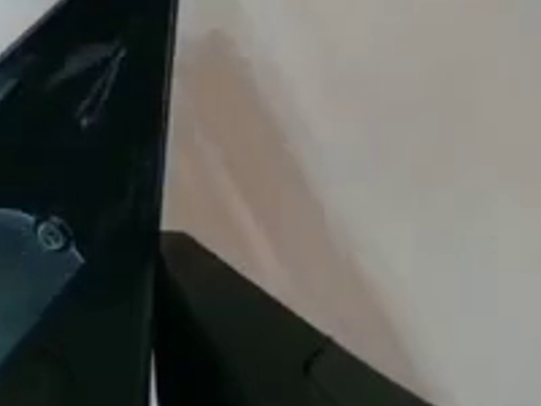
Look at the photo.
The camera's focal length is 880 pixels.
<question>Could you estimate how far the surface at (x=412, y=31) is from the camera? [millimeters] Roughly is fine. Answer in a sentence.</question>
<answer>In this image, the depth of the surface at (x=412, y=31) is roughly 168 millimetres.</answer>
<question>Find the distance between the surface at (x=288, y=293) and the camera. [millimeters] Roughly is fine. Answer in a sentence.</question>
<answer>Along the camera's viewing axis, the surface at (x=288, y=293) is 190 millimetres out.</answer>
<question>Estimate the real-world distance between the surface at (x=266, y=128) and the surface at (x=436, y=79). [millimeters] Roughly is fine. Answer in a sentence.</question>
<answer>Measured in 3D, the distance from the surface at (x=266, y=128) to the surface at (x=436, y=79) is 33 millimetres.</answer>
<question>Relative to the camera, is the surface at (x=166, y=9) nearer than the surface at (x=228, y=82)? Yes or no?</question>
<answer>yes</answer>
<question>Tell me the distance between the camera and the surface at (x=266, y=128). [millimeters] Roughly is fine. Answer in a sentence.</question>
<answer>The picture puts the surface at (x=266, y=128) at a depth of 181 millimetres.</answer>
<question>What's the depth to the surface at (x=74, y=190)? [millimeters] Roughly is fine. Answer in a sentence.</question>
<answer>As far as I can tell, the surface at (x=74, y=190) is 104 millimetres from the camera.</answer>
